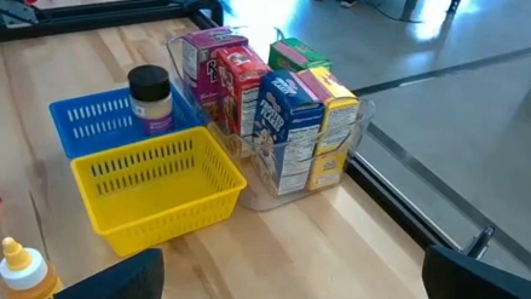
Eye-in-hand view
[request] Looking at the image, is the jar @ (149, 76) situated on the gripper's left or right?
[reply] The jar @ (149, 76)? left.
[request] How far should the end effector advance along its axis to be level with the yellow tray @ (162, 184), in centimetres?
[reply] I'd say 35.0 cm.
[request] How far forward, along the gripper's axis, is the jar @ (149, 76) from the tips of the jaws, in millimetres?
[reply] Roughly 348 mm ahead of the tips.
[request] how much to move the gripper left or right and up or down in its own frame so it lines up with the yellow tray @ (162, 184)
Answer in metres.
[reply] Move the gripper 0.133 m left and 0.088 m down.
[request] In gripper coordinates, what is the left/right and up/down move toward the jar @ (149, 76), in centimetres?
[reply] Aligning the claw with the jar @ (149, 76) in the gripper's own frame takes 13.6 cm left and 3.4 cm up.
